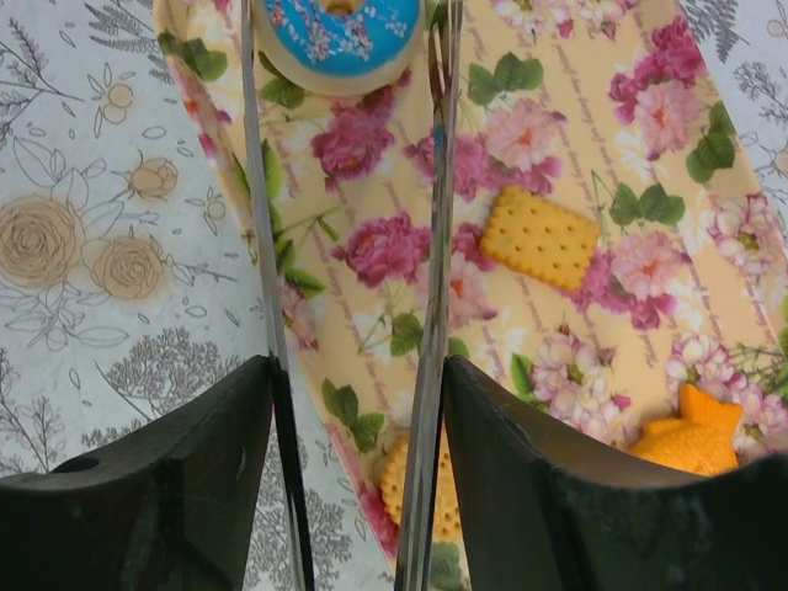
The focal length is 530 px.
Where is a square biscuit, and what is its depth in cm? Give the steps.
Pixel: (539, 237)
Opposite edges: (489, 217), (590, 258)
Apparent size = sqrt((590 - 489)^2 + (258 - 217)^2) = 109 px
Actual size: about 4.7 cm
Depth = focal length * actual size / apparent size = 530 * 4.7 / 109 = 22.9 cm
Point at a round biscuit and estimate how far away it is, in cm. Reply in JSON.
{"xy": [389, 486], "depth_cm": 21.4}
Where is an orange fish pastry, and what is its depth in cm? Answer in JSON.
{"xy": [695, 431], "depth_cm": 22.2}
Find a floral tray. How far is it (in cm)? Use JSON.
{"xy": [597, 99], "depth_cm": 23.8}
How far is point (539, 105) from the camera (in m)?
0.23
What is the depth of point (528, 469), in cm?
7.5
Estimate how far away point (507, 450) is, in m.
0.09
